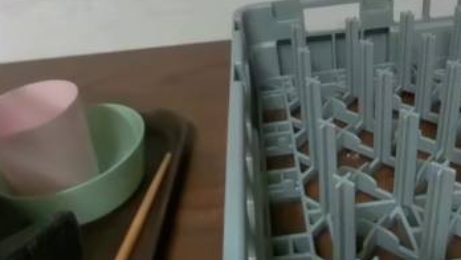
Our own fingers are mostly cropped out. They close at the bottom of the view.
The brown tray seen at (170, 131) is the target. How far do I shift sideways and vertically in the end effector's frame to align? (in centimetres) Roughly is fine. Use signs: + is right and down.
[-12, 14]
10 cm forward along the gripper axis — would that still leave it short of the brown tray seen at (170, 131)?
yes
